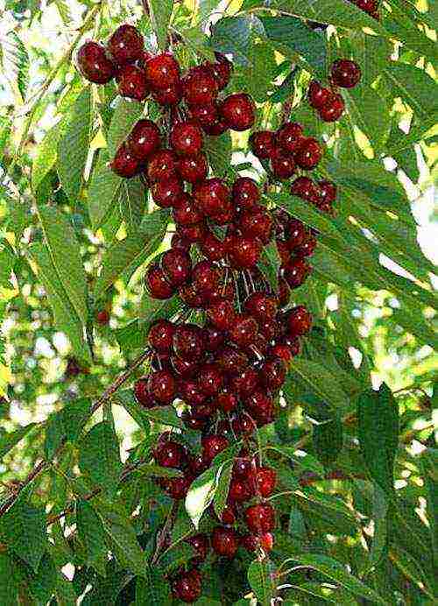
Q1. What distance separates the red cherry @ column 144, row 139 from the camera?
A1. About 0.879 m.

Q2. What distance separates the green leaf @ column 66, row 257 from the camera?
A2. About 0.939 m.

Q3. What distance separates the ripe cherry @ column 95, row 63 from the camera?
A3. About 0.897 m.

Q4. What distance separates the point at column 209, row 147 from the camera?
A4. About 0.899 m.

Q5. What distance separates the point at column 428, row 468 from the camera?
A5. About 1.143 m.

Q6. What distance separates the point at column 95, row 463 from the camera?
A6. About 0.975 m.

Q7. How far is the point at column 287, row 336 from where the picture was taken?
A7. About 0.990 m.

